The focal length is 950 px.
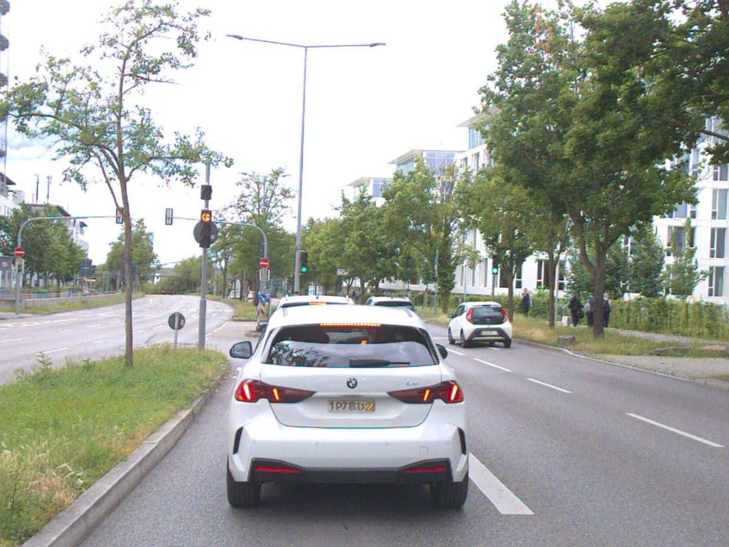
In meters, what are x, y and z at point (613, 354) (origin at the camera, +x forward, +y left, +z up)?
(26.96, -7.06, -2.20)

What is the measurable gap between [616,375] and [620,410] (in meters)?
6.66

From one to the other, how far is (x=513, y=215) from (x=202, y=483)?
3172cm

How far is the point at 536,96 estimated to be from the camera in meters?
31.3

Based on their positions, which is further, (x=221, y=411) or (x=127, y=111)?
(x=127, y=111)

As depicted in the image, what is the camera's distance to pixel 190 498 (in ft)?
23.6

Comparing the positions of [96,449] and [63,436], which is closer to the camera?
[96,449]

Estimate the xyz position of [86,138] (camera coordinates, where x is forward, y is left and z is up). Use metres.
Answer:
(14.48, 4.26, 1.98)

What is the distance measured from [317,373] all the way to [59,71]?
11.0 metres

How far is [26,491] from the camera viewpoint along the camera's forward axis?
598 cm

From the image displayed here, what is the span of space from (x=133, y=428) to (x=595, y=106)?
13.5 meters

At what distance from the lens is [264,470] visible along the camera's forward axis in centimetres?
620

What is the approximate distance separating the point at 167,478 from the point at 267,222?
5747cm

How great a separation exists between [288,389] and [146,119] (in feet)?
33.3

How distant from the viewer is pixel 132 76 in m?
15.9

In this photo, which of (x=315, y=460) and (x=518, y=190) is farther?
(x=518, y=190)

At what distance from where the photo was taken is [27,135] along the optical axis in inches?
622

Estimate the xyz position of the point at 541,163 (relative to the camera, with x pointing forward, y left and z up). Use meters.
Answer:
(33.03, -6.12, 3.63)

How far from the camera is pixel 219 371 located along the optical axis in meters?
17.8

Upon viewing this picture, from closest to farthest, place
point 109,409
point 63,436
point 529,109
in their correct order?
point 63,436 → point 109,409 → point 529,109

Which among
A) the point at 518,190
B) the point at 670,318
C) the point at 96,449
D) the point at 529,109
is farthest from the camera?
the point at 670,318

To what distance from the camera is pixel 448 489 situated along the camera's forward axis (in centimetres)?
680

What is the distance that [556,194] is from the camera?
107ft
